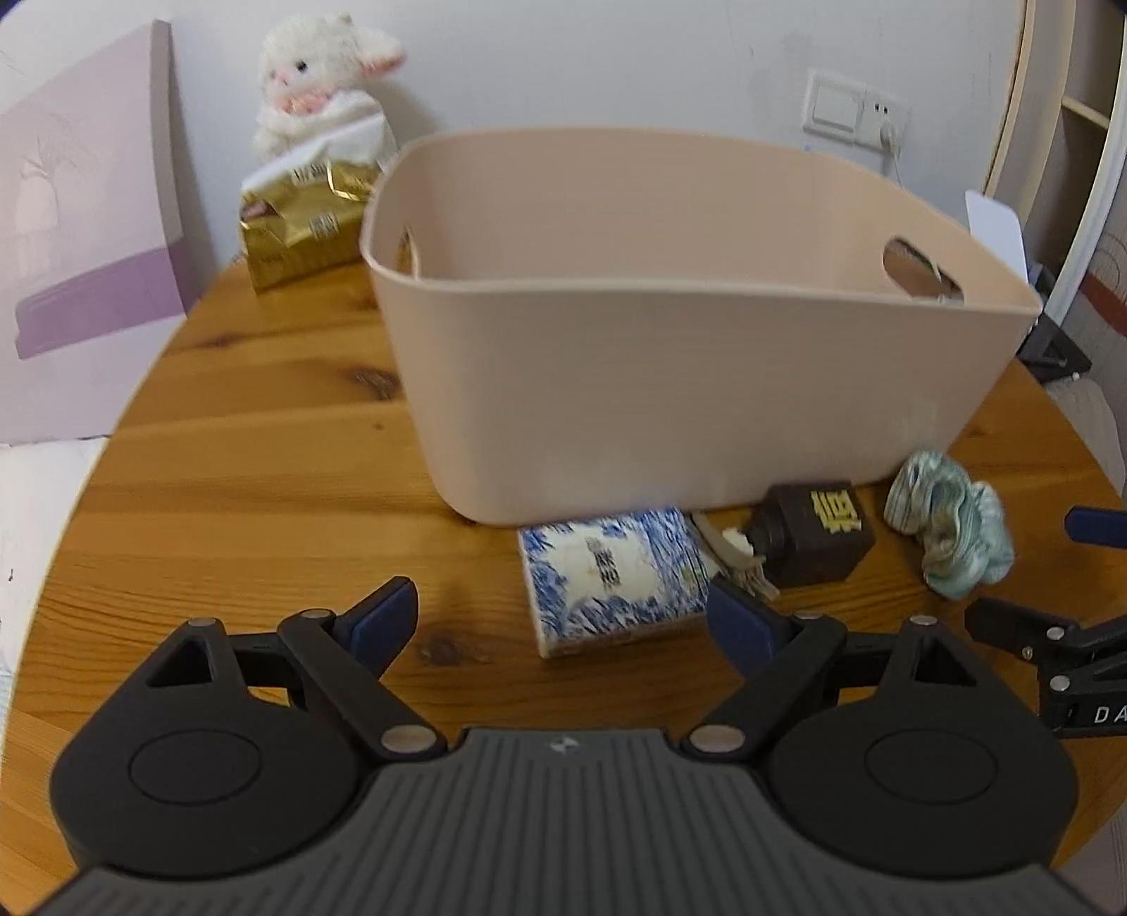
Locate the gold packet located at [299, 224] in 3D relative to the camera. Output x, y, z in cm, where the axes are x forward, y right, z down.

(34.3, -20.8, -18.3)

